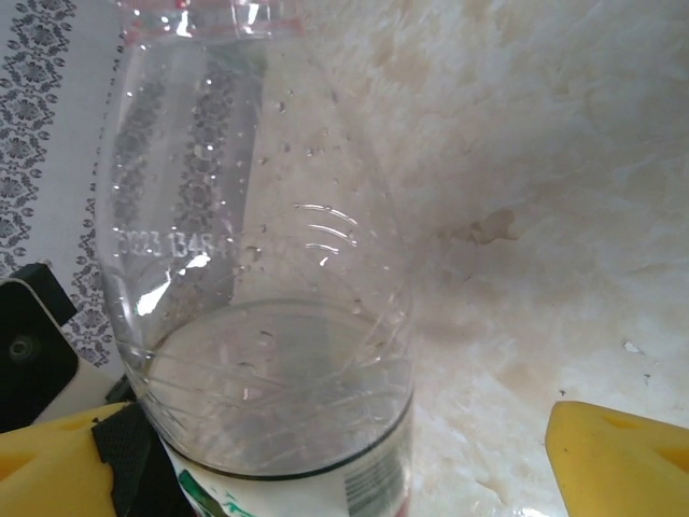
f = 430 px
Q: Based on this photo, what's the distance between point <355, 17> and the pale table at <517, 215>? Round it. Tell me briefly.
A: ~39 centimeters
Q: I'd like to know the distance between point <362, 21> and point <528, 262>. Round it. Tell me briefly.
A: Just about 40 centimeters.
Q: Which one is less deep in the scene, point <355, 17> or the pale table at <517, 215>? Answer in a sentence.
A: The pale table at <517, 215> is closer to the camera.
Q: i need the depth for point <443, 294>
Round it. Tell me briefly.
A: Looks like 36 centimeters.
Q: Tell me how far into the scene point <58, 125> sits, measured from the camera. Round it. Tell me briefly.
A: Somewhere near 65 centimeters.
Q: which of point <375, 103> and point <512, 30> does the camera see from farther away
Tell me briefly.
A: Farther: point <375, 103>
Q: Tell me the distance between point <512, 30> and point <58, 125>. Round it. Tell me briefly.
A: 65 centimeters
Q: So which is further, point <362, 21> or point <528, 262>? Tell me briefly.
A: Point <362, 21>.
